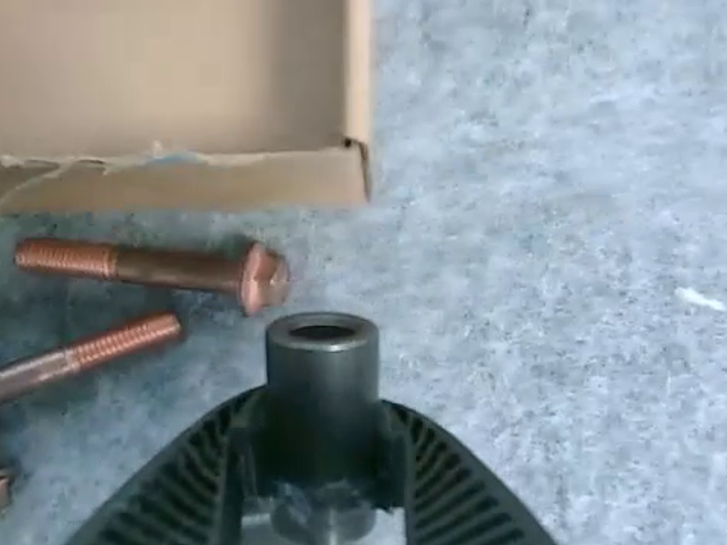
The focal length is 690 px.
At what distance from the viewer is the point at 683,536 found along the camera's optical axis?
0.589 ft

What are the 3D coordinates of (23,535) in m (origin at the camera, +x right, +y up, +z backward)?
(-0.092, -0.071, -0.185)

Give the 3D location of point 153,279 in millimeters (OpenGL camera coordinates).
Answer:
(-57, -2, -187)

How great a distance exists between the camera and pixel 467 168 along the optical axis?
19.7 centimetres

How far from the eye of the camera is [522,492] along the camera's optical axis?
18.3 cm

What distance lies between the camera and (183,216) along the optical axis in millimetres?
198

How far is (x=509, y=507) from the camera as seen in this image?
0.311 feet

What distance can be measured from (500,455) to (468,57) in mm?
114

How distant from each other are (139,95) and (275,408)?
125 mm

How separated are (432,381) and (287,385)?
8.2 centimetres

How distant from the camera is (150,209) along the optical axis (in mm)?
195

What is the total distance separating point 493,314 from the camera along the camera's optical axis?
19.0 cm

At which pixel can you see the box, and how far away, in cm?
[162, 180], 16.0 cm

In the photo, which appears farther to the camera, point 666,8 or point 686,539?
point 666,8

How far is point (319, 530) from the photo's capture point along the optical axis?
115mm

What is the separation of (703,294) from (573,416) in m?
0.049

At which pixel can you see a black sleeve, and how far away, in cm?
[320, 364], 11.1 cm
